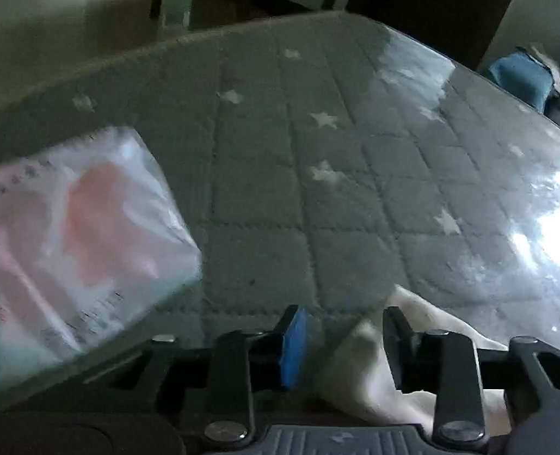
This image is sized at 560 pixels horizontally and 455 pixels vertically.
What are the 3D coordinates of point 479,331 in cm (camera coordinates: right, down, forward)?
(11.2, 6.1, 20.5)

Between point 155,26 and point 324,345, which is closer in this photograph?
point 324,345

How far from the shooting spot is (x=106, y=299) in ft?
0.478

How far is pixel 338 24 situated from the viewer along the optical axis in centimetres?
52.6

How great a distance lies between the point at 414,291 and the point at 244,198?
114 millimetres

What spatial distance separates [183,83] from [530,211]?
0.321 meters

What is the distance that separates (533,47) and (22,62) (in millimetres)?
2378

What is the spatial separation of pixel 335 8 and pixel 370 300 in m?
2.362

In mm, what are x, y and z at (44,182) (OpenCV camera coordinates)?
(-95, -17, 142)

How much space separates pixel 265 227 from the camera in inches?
9.11

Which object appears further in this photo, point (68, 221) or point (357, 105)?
point (357, 105)

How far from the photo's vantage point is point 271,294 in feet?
0.656

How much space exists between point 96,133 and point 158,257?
15.0 cm

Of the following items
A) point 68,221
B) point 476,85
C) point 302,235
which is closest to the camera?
point 68,221

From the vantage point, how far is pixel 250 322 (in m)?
0.187

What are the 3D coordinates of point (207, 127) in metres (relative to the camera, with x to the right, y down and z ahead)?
(-0.054, -0.072, 0.287)

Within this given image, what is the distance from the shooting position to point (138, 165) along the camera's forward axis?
165mm

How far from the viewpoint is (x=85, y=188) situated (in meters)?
0.148

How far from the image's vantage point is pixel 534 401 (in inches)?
2.49

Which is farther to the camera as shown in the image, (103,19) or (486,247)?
(103,19)

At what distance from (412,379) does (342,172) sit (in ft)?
0.655

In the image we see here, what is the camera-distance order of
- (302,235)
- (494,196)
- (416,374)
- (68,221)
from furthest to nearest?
(494,196), (302,235), (68,221), (416,374)

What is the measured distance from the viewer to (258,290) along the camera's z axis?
0.200 metres
